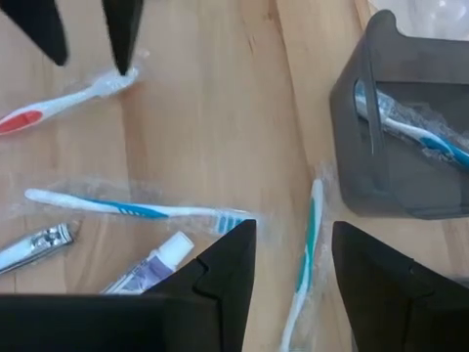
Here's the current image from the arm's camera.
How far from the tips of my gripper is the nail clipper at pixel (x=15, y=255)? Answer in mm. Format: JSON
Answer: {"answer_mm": 198}
